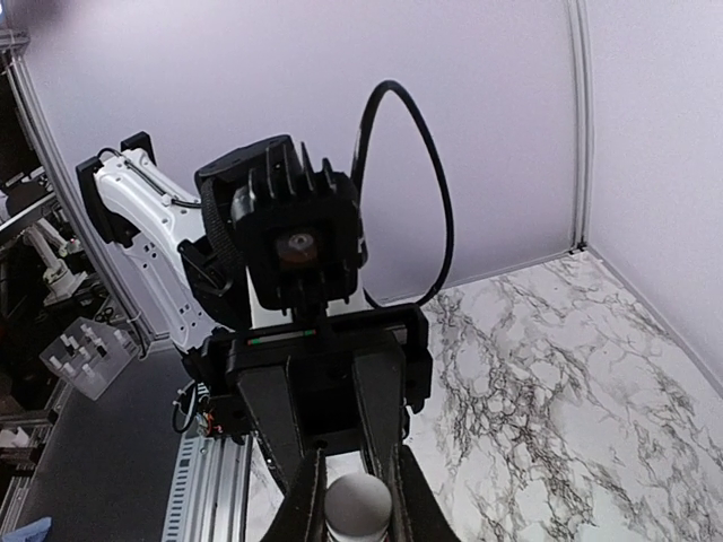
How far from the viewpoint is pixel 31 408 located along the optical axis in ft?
5.936

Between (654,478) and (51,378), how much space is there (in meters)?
3.027

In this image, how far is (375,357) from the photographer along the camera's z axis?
0.148 meters

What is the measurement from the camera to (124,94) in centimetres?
55.9

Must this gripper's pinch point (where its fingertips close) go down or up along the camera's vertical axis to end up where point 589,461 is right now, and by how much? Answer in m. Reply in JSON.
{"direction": "down", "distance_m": 0.193}

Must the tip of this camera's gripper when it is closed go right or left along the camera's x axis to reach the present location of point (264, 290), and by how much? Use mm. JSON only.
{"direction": "left", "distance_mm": 30}

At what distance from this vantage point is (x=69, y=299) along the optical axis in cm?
112.8

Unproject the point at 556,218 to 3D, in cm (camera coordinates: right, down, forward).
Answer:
(45.3, -10.9, 77.6)

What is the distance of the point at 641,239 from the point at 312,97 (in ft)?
2.107

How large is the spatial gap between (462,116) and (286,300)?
2.067ft

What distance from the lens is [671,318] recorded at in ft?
1.682

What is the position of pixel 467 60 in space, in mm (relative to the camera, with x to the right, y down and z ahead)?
(201, -361, 593)

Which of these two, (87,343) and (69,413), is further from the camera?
(87,343)

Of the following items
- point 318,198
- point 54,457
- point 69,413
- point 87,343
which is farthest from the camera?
point 87,343

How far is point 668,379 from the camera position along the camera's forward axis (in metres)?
0.433

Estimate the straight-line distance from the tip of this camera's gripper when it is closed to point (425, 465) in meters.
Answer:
0.427

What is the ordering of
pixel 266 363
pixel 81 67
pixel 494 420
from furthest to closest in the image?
1. pixel 81 67
2. pixel 494 420
3. pixel 266 363

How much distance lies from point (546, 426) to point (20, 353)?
338.4cm

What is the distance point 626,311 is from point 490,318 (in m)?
0.256

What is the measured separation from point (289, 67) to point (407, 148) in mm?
249

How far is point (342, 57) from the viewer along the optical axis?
57.6cm

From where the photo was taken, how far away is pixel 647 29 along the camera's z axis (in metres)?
0.398

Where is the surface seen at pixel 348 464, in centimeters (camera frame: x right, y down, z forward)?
(-0.4, 26.5, 48.0)

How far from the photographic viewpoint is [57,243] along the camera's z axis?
42.17 inches

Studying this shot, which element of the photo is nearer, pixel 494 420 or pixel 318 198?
pixel 318 198

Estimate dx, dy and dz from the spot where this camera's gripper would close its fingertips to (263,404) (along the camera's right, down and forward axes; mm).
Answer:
(-33, -2, 41)

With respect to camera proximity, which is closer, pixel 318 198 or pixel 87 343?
pixel 318 198
